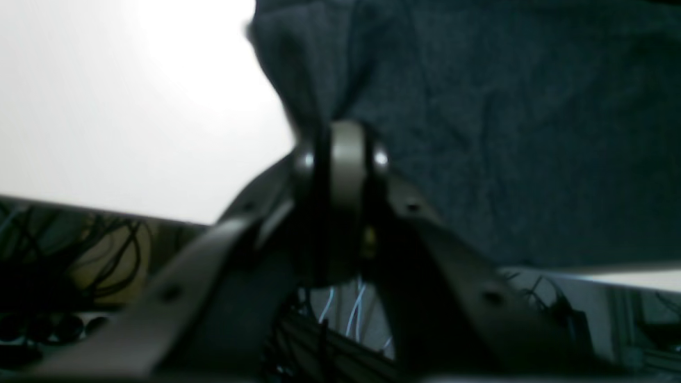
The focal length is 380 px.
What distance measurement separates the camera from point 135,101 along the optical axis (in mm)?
105

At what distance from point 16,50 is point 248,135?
6.4 cm

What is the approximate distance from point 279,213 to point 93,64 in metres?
0.07

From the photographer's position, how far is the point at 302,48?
11.8cm

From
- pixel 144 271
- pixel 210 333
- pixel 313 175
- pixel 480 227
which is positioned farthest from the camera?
pixel 144 271

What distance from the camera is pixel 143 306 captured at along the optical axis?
58 millimetres

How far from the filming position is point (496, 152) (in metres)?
0.14

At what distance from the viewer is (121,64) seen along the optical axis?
0.10 m

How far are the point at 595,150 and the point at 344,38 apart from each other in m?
0.12

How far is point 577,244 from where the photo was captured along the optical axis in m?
0.15

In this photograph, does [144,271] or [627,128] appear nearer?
[627,128]

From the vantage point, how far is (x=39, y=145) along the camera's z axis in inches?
3.75

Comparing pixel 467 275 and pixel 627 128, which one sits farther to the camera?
pixel 627 128

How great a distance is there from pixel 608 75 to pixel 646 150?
4.0 centimetres

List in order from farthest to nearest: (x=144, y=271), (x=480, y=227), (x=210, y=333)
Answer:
(x=144, y=271), (x=480, y=227), (x=210, y=333)

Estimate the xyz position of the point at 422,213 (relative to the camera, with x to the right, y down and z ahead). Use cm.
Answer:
(1.8, 0.5, 8.4)

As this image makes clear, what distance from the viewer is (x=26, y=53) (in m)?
0.10

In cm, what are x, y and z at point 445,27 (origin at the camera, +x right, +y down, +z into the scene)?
(4.2, -6.6, 14.9)

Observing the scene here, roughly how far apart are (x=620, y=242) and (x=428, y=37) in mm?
120

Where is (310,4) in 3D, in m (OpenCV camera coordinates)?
(-0.010, -0.063, 0.125)

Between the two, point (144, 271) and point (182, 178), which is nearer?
point (182, 178)

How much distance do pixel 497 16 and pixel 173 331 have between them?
0.17 metres

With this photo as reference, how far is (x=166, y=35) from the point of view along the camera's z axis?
110mm
